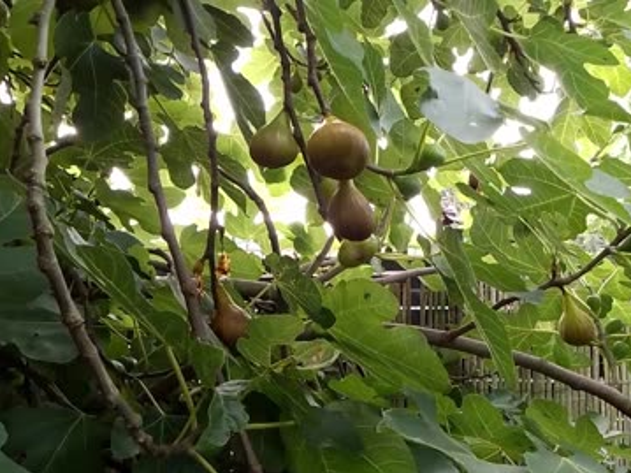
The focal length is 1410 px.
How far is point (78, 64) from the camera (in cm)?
132.0
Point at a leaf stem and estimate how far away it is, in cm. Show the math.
Location: (183, 389)
Opposite edges: (169, 347), (194, 429)
Size in pixels = √((194 - 169)² + (429 - 347)²) = 86 px
Real size ≈ 6.3 cm
Depth = focal length × real size / size in pixels = 1410 × 6.3 / 86 = 103.3 cm
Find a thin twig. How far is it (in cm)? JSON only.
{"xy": [561, 278], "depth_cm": 141.0}
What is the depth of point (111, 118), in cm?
133.3
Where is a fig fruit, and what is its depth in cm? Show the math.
Location: (338, 150)
Opposite edges: (310, 138), (366, 162)
Size in pixels = √((366 - 310)² + (162 - 138)²) = 61 px
Real size ≈ 4.7 cm
Depth = focal length × real size / size in pixels = 1410 × 4.7 / 61 = 108.6 cm
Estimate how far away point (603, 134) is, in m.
1.721
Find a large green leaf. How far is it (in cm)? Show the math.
Location: (477, 306)
Opposite edges: (443, 231), (515, 384)
Size in pixels = √((515 - 443)² + (384 - 231)²) = 169 px
Real size ≈ 14.1 cm
Depth = focal length × real size / size in pixels = 1410 × 14.1 / 169 = 117.6 cm
